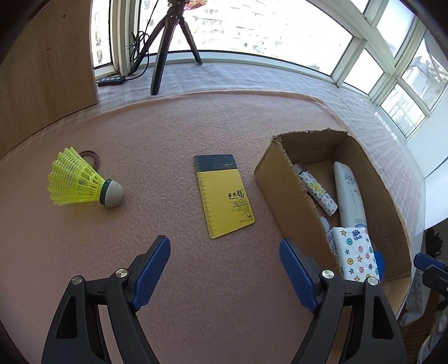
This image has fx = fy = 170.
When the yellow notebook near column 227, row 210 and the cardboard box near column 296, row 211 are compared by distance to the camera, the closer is the cardboard box.
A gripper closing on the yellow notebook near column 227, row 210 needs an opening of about 0.049m.
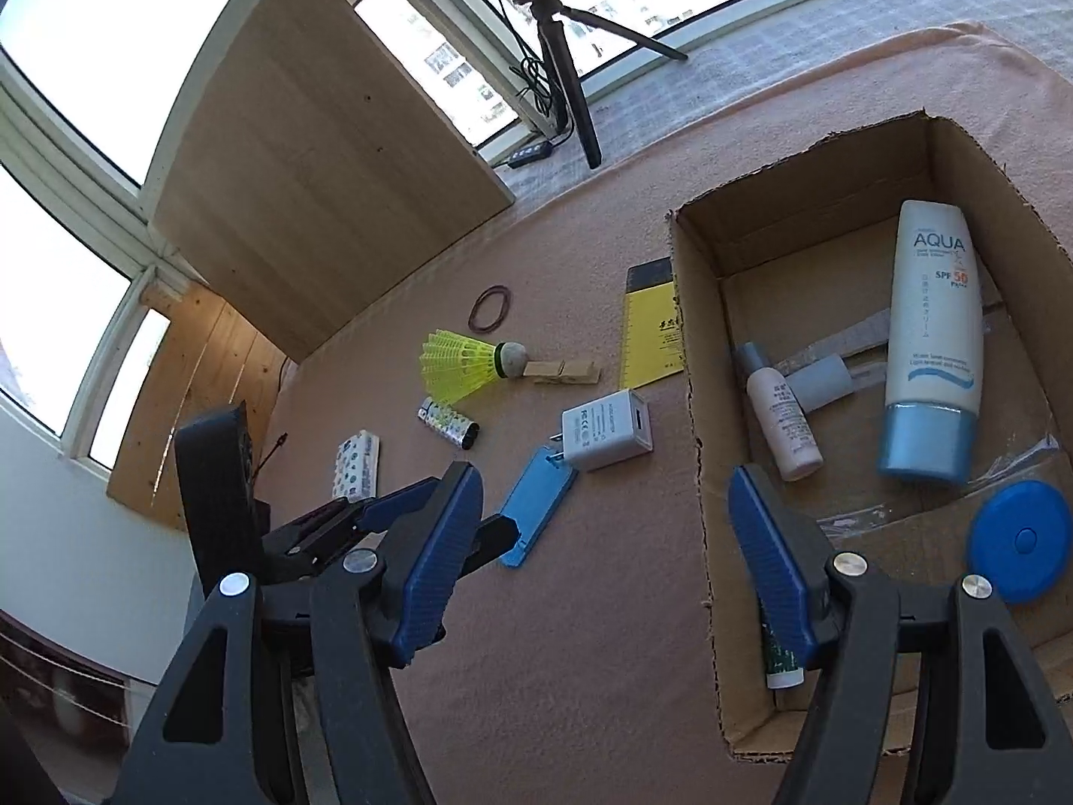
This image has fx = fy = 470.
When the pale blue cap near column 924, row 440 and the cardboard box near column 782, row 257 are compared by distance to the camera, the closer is the pale blue cap.
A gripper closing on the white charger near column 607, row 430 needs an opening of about 0.037m.
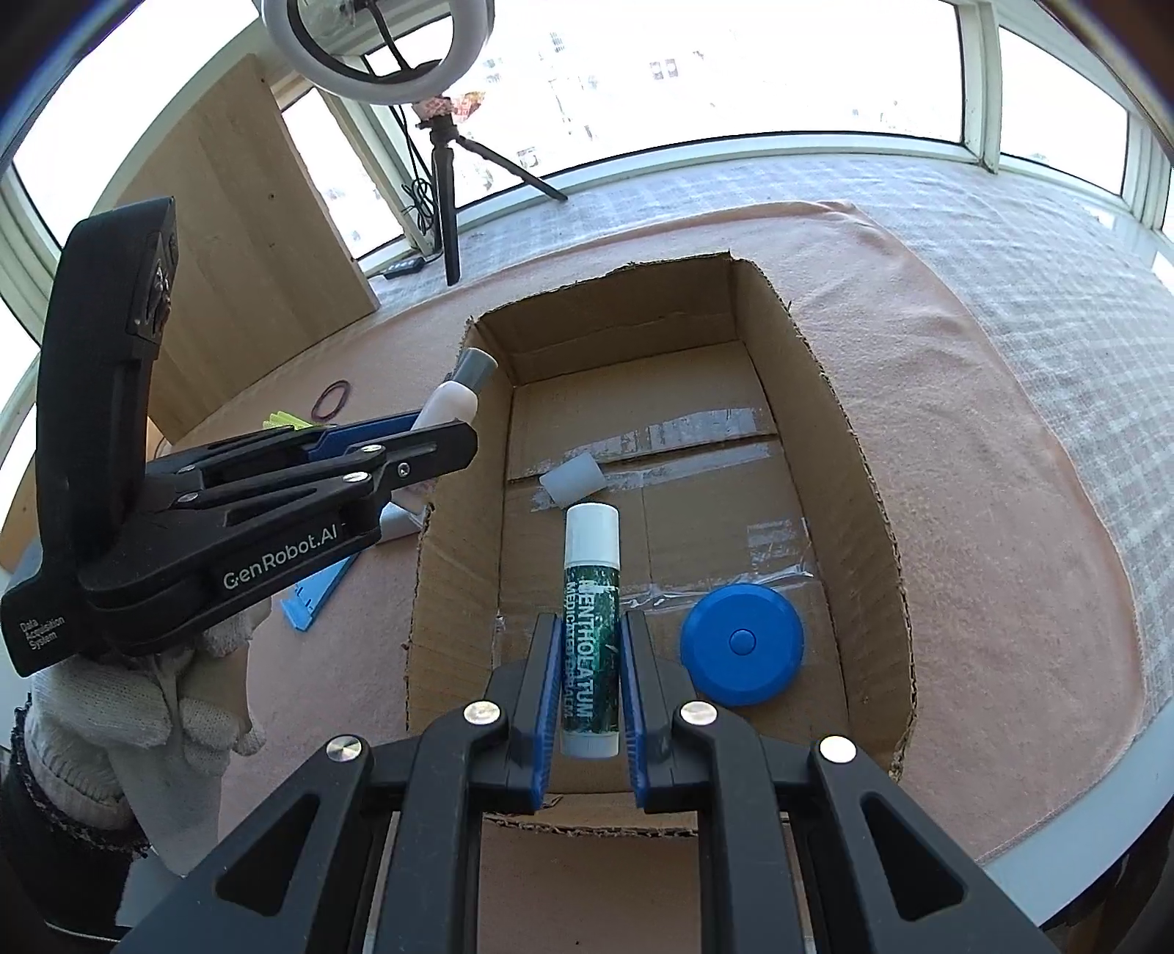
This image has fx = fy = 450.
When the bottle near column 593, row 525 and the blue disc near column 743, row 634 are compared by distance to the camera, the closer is the bottle.
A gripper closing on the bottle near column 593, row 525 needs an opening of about 0.014m.
